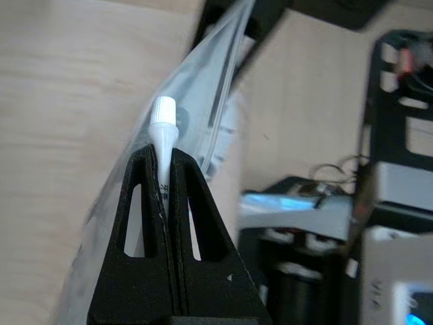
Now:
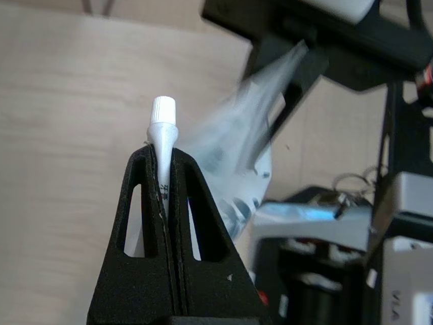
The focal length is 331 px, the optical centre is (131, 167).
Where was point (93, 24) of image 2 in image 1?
[63, 1]
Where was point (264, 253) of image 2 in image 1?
[244, 244]
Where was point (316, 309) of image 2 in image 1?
[295, 297]
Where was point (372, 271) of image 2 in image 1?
[352, 260]
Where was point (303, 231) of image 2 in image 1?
[282, 221]
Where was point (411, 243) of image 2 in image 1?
[391, 233]
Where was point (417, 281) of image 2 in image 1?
[397, 271]
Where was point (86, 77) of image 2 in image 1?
[59, 60]
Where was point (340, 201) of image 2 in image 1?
[319, 191]
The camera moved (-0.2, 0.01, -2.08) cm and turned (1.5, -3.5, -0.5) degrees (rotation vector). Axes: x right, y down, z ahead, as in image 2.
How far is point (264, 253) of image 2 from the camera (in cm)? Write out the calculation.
Match in image 1: (244, 244)
Lens distortion: small
Without the rotation = (244, 244) rotated by (-1.5, 3.5, 0.5) degrees = (267, 256)
Disparity in x = 267 − 264 = 3 px, too small to triangulate
Depth by eye ≈ 74.1 cm
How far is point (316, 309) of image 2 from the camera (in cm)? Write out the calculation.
Match in image 1: (295, 297)
Lens distortion: small
Without the rotation = (295, 297) rotated by (-1.5, 3.5, 0.5) degrees = (322, 313)
Disparity in x = 322 − 316 = 6 px, too small to triangulate
Depth by eye ≈ 73.0 cm
